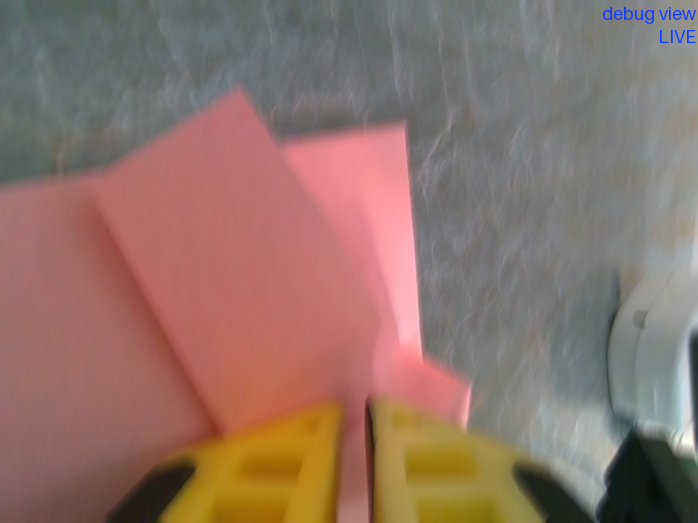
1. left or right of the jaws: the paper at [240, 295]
Left.
